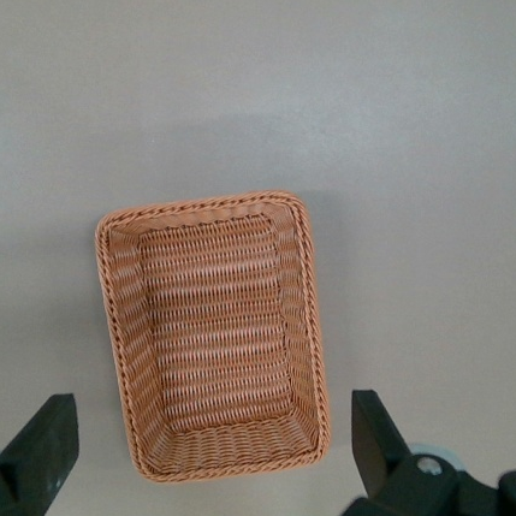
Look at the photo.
the basket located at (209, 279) left-right offset from the jaws (cm; count right as positive) ... -3.1
the basket ahead of fingertips along the gripper's pointing direction (cm) ... 41.9
